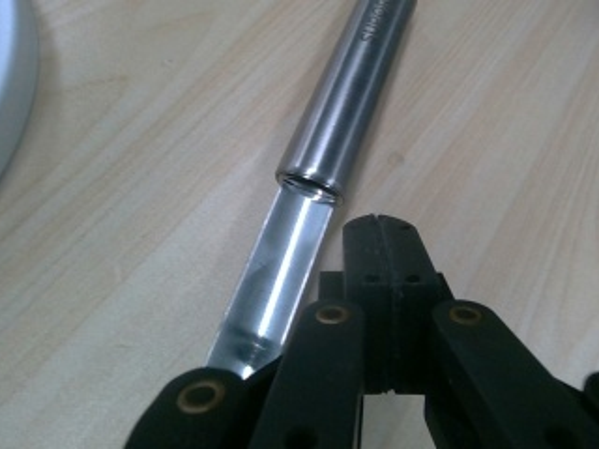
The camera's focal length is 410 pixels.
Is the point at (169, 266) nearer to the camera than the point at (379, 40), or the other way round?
the point at (169, 266)
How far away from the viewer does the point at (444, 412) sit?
7 cm
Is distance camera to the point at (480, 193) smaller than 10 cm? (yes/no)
no
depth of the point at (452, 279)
13 cm
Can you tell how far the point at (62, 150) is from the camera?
13 cm
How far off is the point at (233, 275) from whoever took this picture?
12 cm
